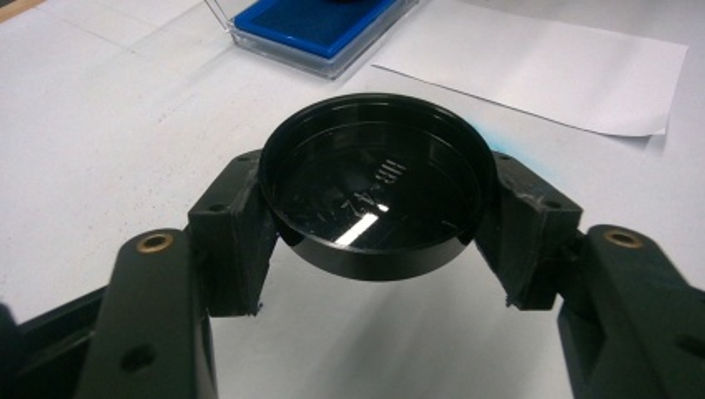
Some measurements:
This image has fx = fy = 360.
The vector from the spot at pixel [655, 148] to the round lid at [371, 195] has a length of 153 millimetres.
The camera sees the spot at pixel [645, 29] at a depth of 210 millimetres.
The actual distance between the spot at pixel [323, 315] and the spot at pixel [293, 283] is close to 18 millimetres.
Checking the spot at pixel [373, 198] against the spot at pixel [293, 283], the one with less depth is the spot at pixel [373, 198].
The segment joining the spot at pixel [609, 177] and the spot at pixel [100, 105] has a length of 284 millimetres.
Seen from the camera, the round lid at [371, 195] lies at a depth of 88 millimetres.
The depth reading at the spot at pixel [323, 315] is 135 millimetres.
